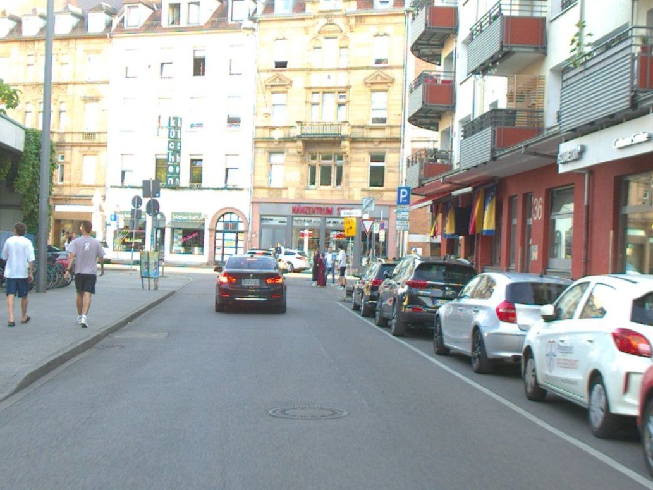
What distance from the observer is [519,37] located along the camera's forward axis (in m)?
27.7

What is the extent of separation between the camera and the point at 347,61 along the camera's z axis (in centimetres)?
6922

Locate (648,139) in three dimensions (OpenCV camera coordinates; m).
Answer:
(5.39, -1.69, 17.42)

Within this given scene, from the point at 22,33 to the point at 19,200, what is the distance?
46.0 meters

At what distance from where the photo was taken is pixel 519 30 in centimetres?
2768

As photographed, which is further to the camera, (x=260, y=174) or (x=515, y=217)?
(x=260, y=174)

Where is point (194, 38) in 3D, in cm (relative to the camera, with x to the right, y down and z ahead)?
(-952, -1416, 7293)

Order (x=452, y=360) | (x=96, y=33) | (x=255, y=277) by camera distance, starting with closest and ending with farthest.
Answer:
1. (x=452, y=360)
2. (x=255, y=277)
3. (x=96, y=33)

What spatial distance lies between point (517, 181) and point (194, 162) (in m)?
45.7

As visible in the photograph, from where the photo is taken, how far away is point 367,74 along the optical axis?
225 ft

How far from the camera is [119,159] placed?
74.8 meters

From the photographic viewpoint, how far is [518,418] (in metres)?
10.4

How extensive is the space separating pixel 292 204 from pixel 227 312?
45596 millimetres

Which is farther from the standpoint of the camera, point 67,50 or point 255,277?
point 67,50

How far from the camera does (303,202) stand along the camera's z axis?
69709 mm

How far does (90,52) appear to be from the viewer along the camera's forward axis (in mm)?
75650

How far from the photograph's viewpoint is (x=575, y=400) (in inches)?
406

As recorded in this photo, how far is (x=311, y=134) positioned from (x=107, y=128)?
54.4ft

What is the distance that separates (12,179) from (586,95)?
23.5 meters

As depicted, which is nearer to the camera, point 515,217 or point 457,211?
point 515,217

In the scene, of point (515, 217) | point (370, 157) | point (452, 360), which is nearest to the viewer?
point (452, 360)

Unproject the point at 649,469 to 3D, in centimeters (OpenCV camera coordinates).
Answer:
(256, 170, 826)

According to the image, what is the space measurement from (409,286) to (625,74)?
5.69m
